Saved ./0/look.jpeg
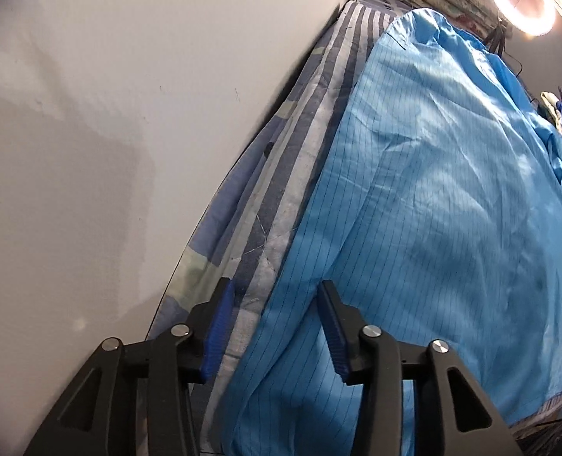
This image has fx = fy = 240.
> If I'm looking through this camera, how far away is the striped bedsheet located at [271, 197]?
approx. 14.3 cm
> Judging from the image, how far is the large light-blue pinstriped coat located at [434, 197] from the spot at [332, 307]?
approx. 11.7 cm
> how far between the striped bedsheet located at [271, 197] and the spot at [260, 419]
approx. 12.7 cm
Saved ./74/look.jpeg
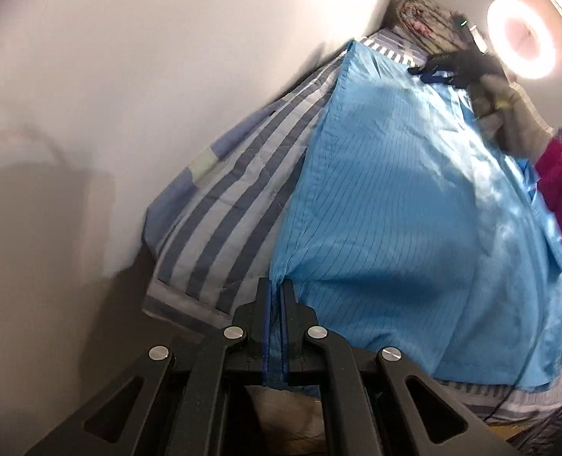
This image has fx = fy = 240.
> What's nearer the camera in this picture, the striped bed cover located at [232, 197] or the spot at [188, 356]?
the spot at [188, 356]
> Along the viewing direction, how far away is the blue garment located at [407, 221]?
approx. 17.7 cm
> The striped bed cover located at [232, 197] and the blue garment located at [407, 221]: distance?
approx. 13.9 cm
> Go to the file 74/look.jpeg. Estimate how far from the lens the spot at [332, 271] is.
approx. 14.2 cm
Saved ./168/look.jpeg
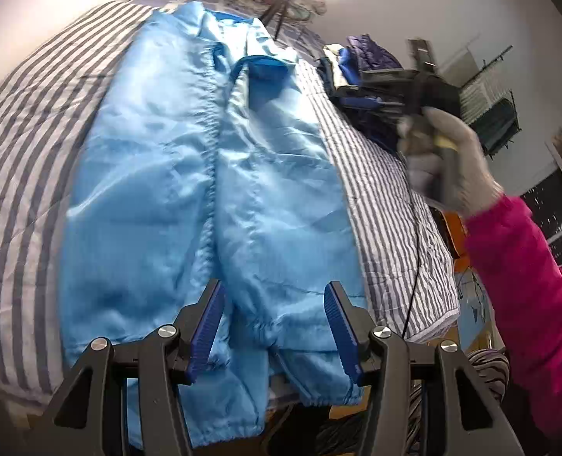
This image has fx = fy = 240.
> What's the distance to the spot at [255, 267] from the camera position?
approx. 19.2 cm
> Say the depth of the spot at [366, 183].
approx. 42.7 cm
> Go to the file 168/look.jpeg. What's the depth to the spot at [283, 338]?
approx. 17.6 cm
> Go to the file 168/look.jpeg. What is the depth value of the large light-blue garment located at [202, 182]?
approx. 22.0 cm
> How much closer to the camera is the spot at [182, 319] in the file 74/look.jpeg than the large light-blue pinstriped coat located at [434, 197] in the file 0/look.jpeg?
2.1 cm
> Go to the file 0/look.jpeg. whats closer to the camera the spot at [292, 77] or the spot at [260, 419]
the spot at [260, 419]
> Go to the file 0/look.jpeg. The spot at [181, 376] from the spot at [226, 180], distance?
approx. 12.0 cm
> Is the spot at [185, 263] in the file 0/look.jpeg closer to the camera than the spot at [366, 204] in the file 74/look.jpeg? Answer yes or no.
yes
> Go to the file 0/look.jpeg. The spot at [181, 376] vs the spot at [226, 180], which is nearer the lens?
the spot at [181, 376]
